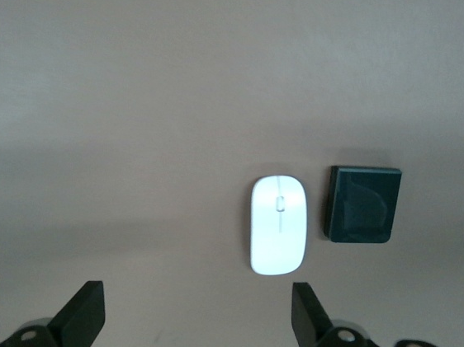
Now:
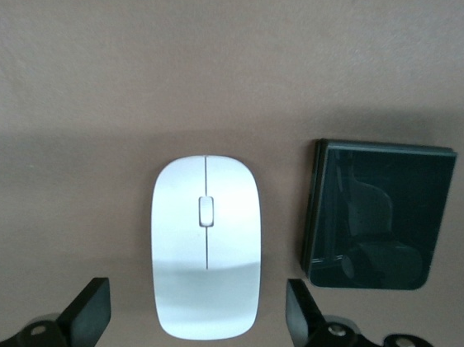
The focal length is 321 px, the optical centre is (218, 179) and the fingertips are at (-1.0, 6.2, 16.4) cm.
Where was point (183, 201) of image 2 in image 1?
[268, 199]
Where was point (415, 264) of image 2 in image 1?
[384, 229]
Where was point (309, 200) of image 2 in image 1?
[328, 197]
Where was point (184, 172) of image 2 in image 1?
[268, 185]
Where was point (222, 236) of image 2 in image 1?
[287, 216]
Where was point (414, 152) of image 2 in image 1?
[381, 172]
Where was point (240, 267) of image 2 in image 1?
[296, 232]
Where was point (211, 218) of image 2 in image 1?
[282, 207]
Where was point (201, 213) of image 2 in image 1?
[277, 204]
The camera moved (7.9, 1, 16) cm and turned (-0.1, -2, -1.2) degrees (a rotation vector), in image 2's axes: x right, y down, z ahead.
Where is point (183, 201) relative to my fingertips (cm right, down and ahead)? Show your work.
Match in image 1: (268, 199)
Lens distortion: small
Without the rotation = (268, 199) rotated by (0.1, 2, 1.2) degrees = (279, 200)
Shift in x = 279 - 183 = 96 px
Pixels from centre = 279 - 218 = 61 px
Depth = (focal length * move right - pixels from centre * move ahead) / shift = (321 * 7.9 - 61 * 16) / 96 = (2535.9 - 976) / 96 = 1559.9 / 96 = 16.2 cm
Right of the camera = (x - centre x) * depth / focal length = (183 - 218) * 16.2 / 321 = -1.8 cm
Down from the camera = (y - centre y) * depth / focal length = (201 - 179) * 16.2 / 321 = 1.1 cm
From the fingertips = (right, down, depth) - fingertips = (-1.8, 1.1, 16.2) - (-1.0, 6.2, 16.4) = (-0.8, -5.1, -0.2) cm
If I closed now, would that point be between the fingertips? no
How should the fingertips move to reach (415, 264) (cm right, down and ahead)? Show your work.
Match in image 1: (384, 229)
Lens distortion: small
Without the rotation = (384, 229) rotated by (0.1, 2, 1.2) degrees = (397, 233)
Shift in y = 233 - 264 = -31 px
Pixels from centre = 233 - 179 = 54 px
Depth = (focal length * move down - pixels from centre * move ahead) / shift = (321 * 1 - 54 * 16) / (-31) = (321 - 864) / (-31) = -543 / (-31) = 17.5 cm
Right of the camera ~ 10.9 cm
Down from the camera ~ 4.7 cm
From the fingertips = (right, down, depth) - fingertips = (10.9, 4.7, 17.5) - (-1.0, 6.2, 16.4) = (11.9, -1.5, 1.1) cm
If I closed now, would that point be between the fingertips? no
